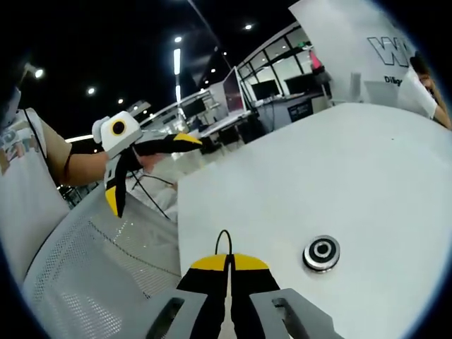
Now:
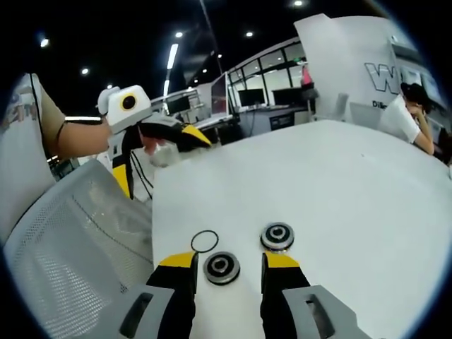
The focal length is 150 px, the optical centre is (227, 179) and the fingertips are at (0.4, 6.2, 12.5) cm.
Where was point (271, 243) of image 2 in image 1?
[315, 263]
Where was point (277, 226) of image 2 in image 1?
[322, 240]
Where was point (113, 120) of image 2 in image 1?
[107, 147]
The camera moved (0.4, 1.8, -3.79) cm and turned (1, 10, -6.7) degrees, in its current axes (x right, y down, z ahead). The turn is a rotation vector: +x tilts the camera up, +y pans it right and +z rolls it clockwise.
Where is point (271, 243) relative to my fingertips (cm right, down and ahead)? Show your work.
Match in image 1: (315, 263)
Lens distortion: too large to triangulate
Depth by eye ≈ 16.4 cm
Right of the camera ≈ 5.3 cm
Down from the camera ≈ 7.8 cm
Offset = (right, down, depth) - fingertips = (5.3, 7.8, 16.4) - (0.4, 6.2, 12.5) = (4.9, 1.6, 3.9) cm
If I closed now, would that point be between the fingertips? no
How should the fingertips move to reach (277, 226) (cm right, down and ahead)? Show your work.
Match in image 1: (322, 240)
Lens distortion: too large to triangulate
Depth by eye ≈ 18.4 cm
Right of the camera ≈ 6.7 cm
Down from the camera ≈ 6.3 cm
Offset = (right, down, depth) - fingertips = (6.7, 6.3, 18.4) - (0.4, 6.2, 12.5) = (6.3, 0.1, 5.9) cm
If I closed now, would that point be between the fingertips? no
